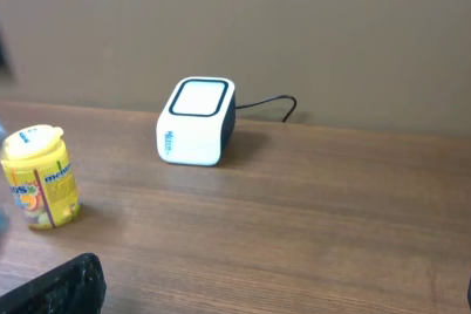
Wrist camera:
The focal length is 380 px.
Relative to the jaws, the side-to-side position of the can is 245 millimeters to the left.
The along-axis distance from the fingertips to the can works out to 247 millimeters.
